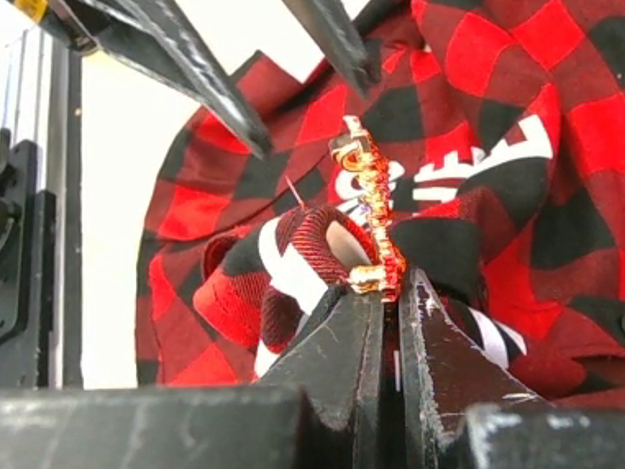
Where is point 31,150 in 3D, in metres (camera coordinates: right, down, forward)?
(-0.245, -0.075, 0.600)

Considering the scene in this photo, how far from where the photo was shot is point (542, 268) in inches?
10.59

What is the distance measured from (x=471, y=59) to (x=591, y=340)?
146 millimetres

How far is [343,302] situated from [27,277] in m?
0.453

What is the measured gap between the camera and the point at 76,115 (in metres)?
0.606

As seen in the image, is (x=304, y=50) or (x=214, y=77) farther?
(x=304, y=50)

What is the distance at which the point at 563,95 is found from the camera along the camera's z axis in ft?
0.982

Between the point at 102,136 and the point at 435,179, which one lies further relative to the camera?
the point at 102,136

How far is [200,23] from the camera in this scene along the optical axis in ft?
1.782

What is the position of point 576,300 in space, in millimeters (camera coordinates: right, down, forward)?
(107, 27, 253)

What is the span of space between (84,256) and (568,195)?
36.2cm

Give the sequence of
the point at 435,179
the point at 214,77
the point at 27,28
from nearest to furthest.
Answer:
the point at 214,77
the point at 435,179
the point at 27,28

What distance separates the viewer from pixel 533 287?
26.8cm

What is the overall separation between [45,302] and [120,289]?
0.250 feet

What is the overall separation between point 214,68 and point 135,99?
1.426 ft

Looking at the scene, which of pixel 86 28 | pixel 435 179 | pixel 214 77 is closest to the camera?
pixel 214 77

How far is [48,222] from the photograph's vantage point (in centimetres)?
54.5

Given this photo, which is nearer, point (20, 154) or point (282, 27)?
point (282, 27)

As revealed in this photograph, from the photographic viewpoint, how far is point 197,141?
41.8cm

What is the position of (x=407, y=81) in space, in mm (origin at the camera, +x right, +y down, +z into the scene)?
(53, -86, 354)

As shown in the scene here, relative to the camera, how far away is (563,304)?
256 mm

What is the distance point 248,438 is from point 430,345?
64 millimetres

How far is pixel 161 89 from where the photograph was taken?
1.765 ft
